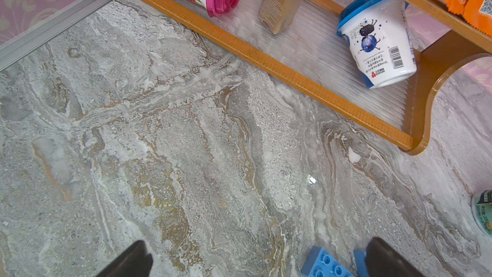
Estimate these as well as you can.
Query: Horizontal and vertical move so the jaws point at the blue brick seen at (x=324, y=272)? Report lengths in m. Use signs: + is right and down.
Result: [0.069, 0.148]
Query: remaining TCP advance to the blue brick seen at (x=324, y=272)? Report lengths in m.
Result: 0.080
